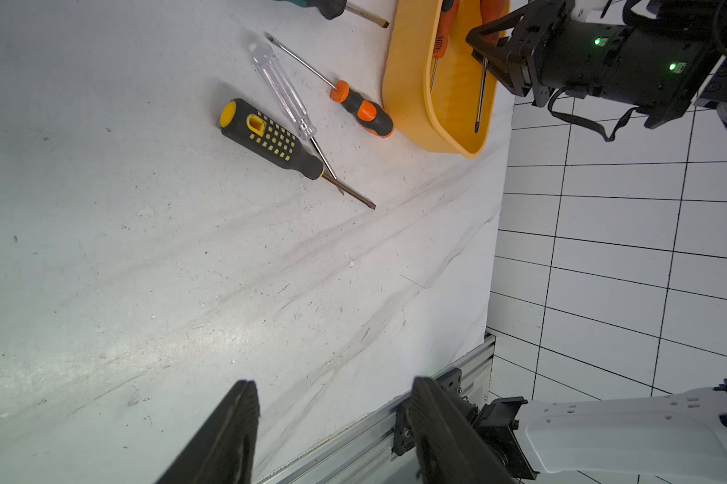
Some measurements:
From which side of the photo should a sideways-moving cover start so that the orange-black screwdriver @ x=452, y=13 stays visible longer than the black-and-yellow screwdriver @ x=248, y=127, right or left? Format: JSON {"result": "left"}
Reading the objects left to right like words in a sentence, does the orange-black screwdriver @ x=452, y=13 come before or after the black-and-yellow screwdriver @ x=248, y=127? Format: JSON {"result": "after"}
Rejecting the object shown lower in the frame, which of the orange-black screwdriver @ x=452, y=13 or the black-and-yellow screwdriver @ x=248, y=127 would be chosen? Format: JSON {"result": "the orange-black screwdriver"}
